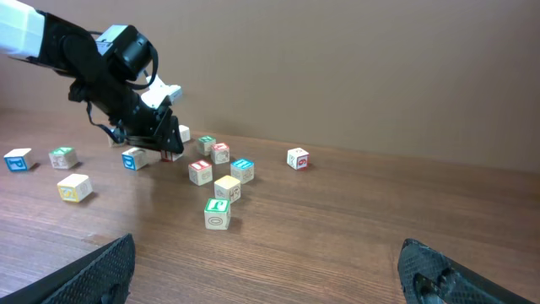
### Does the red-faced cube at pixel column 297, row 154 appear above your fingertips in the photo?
Yes.

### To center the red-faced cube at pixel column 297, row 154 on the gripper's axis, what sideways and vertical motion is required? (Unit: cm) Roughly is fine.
To center the red-faced cube at pixel column 297, row 154 on the tool axis, the gripper moves 5 centimetres to the right and 15 centimetres down.

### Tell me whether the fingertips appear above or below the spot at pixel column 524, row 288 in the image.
In the image, the fingertips are above the spot at pixel column 524, row 288.

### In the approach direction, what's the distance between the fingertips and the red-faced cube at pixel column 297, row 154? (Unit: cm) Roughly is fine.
40 centimetres forward.

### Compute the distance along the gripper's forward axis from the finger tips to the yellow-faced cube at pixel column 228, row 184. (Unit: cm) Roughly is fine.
29 centimetres more.

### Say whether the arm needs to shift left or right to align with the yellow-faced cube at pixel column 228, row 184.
That's left.

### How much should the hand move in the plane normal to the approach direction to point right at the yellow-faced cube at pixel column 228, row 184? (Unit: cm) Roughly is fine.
It's 6 centimetres to the left and 15 centimetres down.

